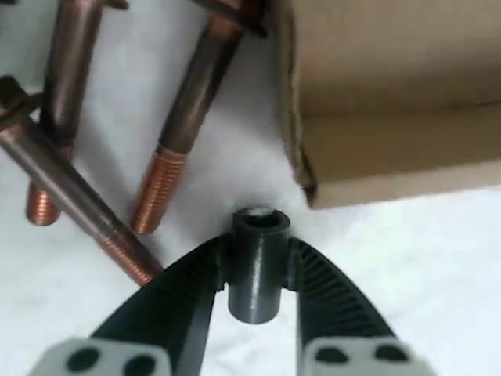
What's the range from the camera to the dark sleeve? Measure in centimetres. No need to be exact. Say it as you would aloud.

eleven centimetres

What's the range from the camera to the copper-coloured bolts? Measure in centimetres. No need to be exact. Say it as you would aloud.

ten centimetres

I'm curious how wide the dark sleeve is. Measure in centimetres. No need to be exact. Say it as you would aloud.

two centimetres

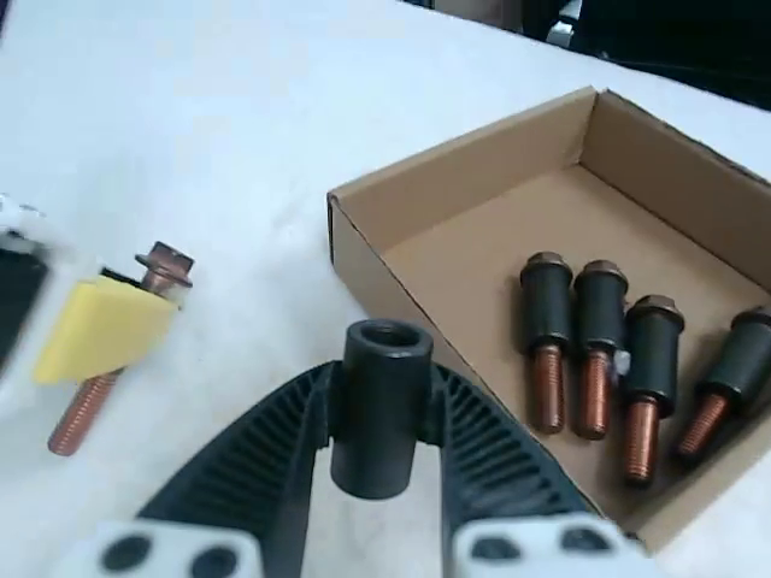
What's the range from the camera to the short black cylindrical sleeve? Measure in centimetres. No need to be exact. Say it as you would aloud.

twelve centimetres

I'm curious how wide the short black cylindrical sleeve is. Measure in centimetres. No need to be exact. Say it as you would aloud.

two centimetres

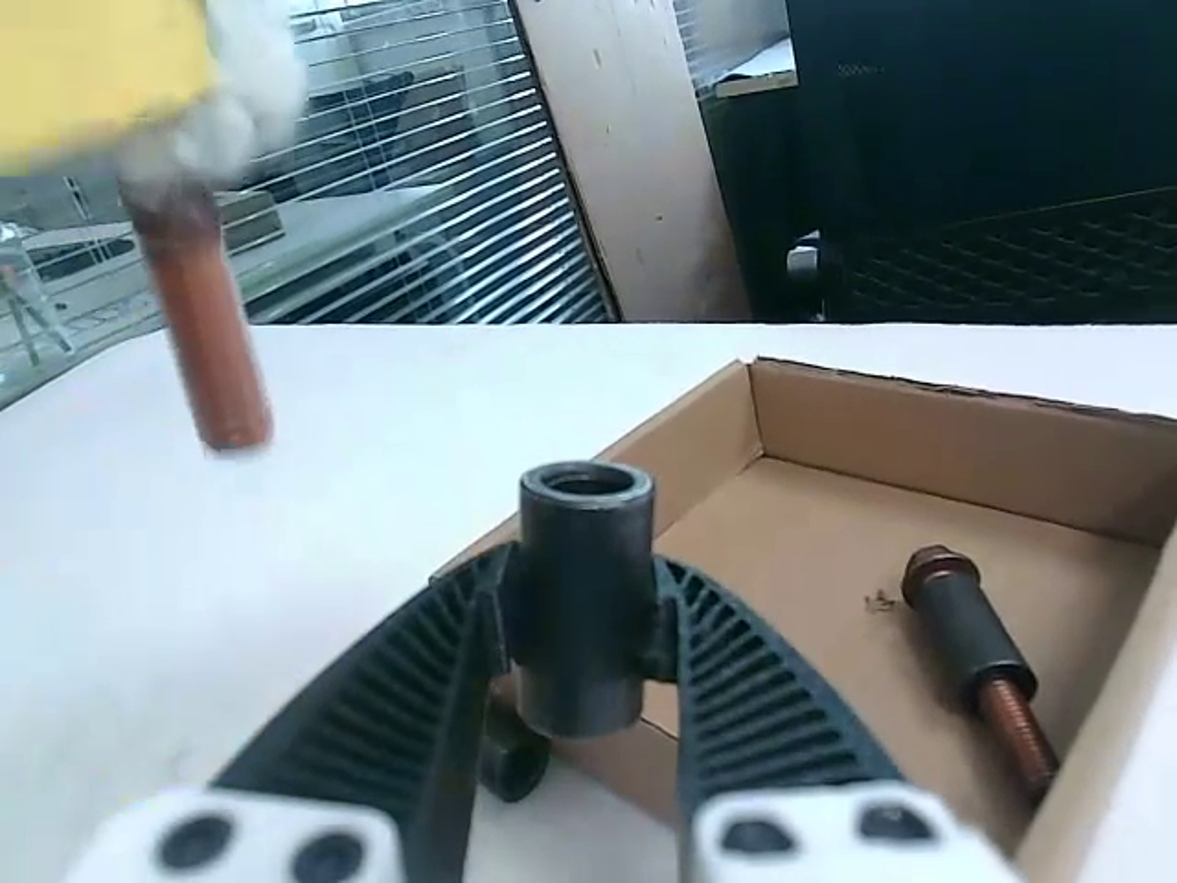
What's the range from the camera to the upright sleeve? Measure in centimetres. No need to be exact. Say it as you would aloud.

eleven centimetres

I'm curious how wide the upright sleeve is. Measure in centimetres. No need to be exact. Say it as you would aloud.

two centimetres

